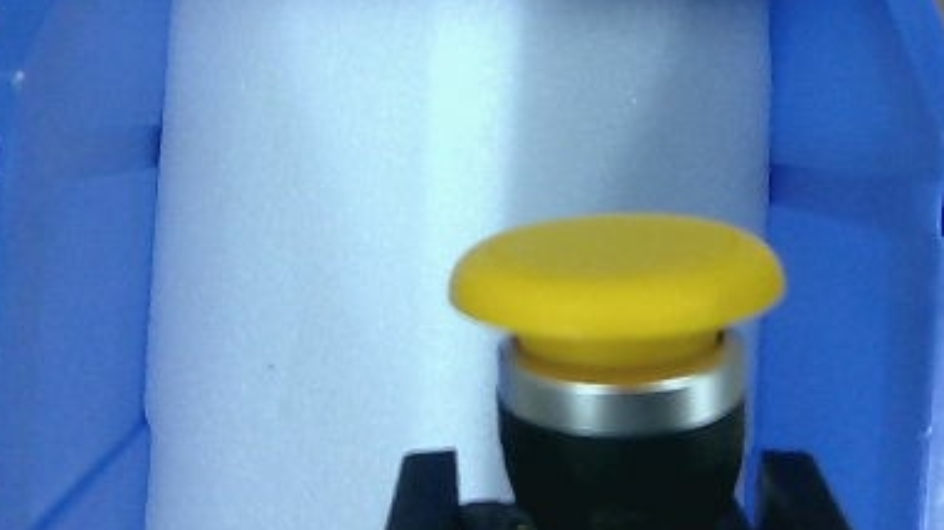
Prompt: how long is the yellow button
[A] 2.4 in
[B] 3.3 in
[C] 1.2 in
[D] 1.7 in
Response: D

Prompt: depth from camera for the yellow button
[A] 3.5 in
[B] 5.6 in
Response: B

